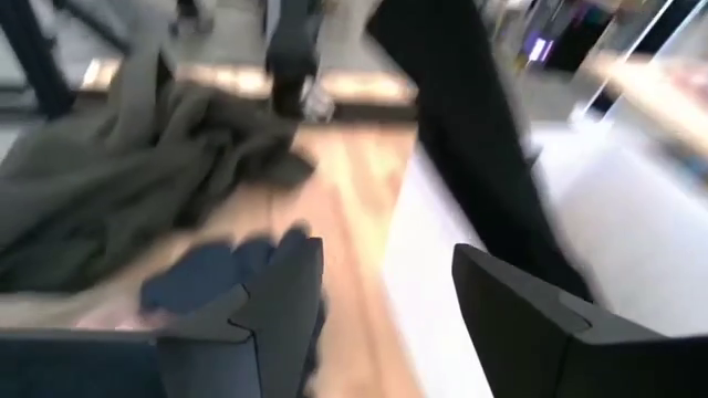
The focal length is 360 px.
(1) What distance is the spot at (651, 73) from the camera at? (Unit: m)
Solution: 1.095 metres from the camera.
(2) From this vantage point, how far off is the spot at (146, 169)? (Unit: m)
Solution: I'd say 0.390 metres.
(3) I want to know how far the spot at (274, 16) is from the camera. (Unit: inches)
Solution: Around 22.9 inches.
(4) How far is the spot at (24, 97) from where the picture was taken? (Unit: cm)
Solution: Looks like 56.0 centimetres.
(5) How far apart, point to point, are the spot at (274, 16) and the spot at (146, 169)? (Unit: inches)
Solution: Somewhere around 13.6 inches.
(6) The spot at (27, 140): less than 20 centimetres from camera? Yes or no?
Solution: no
